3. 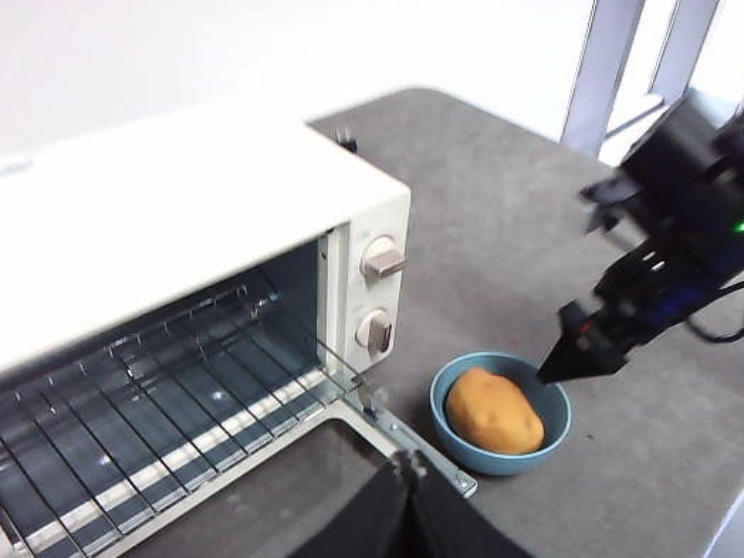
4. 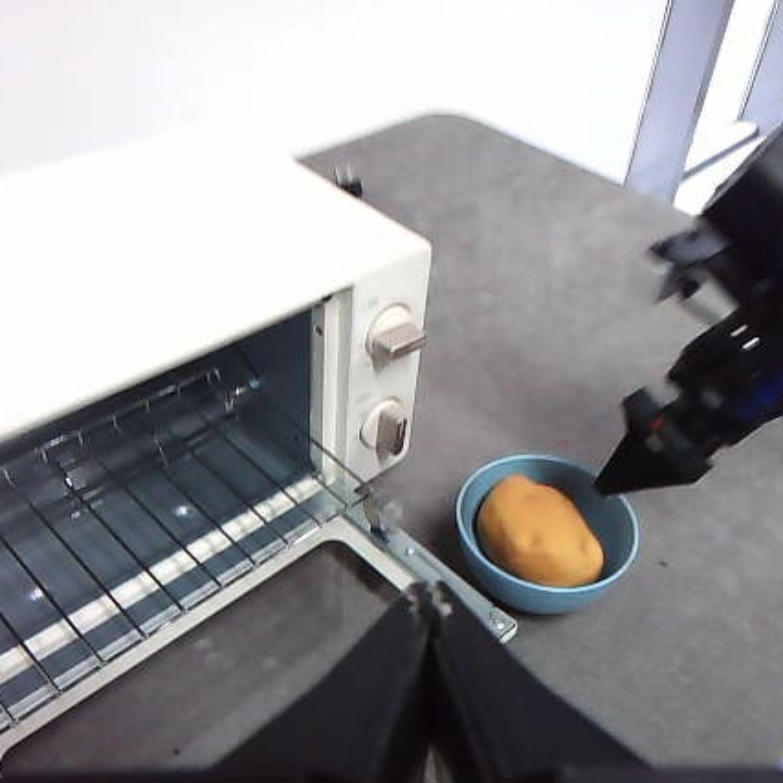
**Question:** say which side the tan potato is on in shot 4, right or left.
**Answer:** right

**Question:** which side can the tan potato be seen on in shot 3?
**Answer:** right

